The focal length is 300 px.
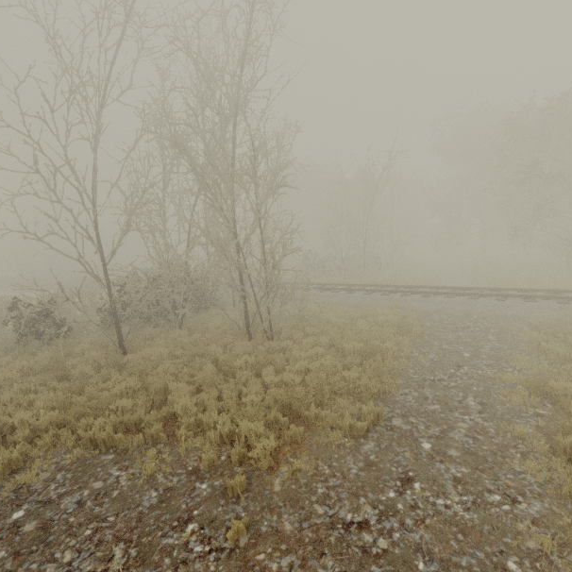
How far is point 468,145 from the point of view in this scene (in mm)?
31771

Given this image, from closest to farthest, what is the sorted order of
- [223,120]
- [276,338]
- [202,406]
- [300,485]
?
[300,485], [202,406], [276,338], [223,120]

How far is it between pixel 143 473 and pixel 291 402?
323cm

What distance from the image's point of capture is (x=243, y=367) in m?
9.01

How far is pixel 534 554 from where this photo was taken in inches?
145

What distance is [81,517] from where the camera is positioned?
480 centimetres

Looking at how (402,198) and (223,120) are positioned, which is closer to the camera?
(223,120)

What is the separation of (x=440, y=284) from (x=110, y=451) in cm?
2150

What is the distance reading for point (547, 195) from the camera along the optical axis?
699 inches

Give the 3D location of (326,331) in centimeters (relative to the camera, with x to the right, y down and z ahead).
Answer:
(154, 175, 1148)

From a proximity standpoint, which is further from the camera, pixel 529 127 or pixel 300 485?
pixel 529 127

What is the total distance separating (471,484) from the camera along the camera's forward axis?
475 centimetres

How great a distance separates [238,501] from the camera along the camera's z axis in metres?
4.83

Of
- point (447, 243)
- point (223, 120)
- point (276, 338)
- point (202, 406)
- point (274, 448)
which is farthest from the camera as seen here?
point (447, 243)

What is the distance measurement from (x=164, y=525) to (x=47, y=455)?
3671mm

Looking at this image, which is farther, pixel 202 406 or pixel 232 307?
pixel 232 307

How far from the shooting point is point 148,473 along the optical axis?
5.55 meters

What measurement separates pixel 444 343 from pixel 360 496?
751 cm

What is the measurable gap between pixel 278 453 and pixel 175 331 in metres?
9.20

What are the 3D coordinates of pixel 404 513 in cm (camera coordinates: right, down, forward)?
(172, 331, 436)
